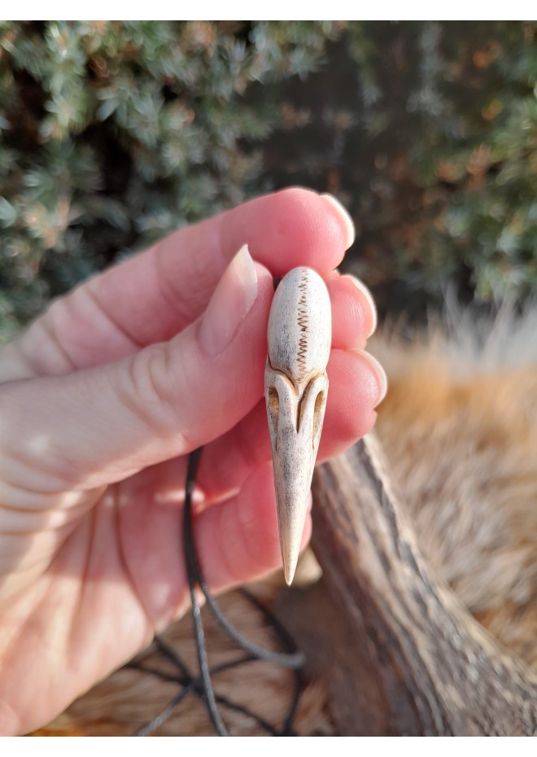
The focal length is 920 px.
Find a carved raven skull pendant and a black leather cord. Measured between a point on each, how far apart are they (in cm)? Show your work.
Carved raven skull pendant: pixel (296, 396), depth ≈ 14.4 cm
Black leather cord: pixel (238, 638), depth ≈ 18.9 cm
Gap in the image plane ≈ 5.2 cm
Depth gap = 18.9 - 14.4 = 4.5 cm
Total distance = √(gap in the image plane² + depth gap²) = √(5.2² + 4.5²) = 6.9 cm
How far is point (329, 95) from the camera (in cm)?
26.7
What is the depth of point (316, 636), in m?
0.210
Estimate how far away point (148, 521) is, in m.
0.199
